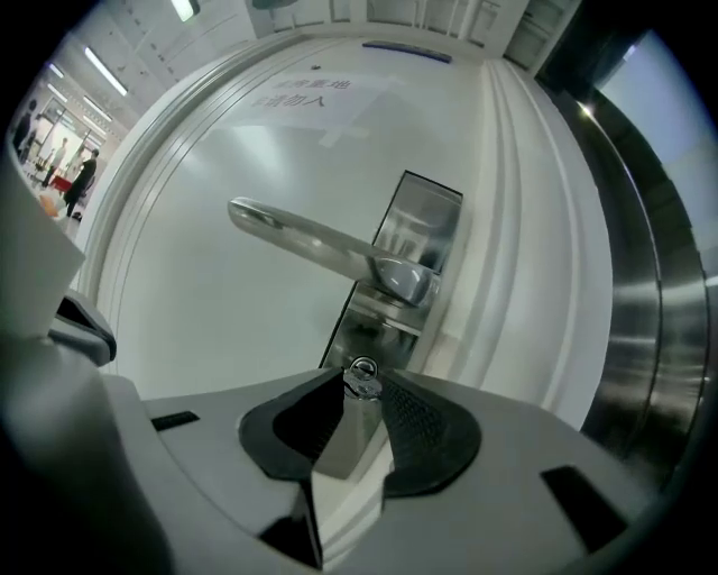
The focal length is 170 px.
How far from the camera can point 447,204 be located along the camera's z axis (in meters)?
0.152

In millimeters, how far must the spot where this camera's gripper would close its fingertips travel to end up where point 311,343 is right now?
55

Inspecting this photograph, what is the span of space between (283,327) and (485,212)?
22.6 centimetres

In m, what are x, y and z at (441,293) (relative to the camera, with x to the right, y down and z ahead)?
(0.073, 0.005, 0.146)

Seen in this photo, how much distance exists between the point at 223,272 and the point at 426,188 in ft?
0.782

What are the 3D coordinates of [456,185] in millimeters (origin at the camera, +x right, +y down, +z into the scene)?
(108, -117, 161)

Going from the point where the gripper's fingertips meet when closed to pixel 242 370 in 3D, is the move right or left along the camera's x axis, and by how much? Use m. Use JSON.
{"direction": "left", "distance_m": 0.115}

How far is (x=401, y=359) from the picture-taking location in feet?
0.423

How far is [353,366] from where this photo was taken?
12.9 cm

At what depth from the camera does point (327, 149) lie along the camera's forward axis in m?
0.172

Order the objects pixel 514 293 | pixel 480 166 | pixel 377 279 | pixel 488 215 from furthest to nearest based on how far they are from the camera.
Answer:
1. pixel 480 166
2. pixel 488 215
3. pixel 514 293
4. pixel 377 279

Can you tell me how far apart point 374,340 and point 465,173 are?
0.712ft

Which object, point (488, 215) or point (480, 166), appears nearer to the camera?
point (488, 215)

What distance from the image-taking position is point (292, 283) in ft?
0.501

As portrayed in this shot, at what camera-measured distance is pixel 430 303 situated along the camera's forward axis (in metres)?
0.134

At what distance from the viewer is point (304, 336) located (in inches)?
5.75

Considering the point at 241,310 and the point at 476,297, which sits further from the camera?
the point at 241,310

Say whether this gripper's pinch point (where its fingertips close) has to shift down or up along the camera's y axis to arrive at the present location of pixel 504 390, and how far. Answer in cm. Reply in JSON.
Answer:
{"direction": "down", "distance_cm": 2.6}

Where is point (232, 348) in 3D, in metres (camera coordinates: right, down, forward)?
(-0.135, 0.064, 0.146)

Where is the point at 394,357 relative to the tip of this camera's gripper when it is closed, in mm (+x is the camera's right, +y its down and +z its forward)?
(33, 4, 23)

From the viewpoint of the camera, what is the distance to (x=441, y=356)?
0.408 feet

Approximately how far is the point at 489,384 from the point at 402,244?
137 millimetres

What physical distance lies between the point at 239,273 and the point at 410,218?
7.20 inches

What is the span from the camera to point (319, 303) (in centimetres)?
15.0

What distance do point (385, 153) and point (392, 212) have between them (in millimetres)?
90

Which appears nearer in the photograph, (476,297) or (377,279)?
(377,279)

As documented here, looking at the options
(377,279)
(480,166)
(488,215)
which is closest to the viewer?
(377,279)
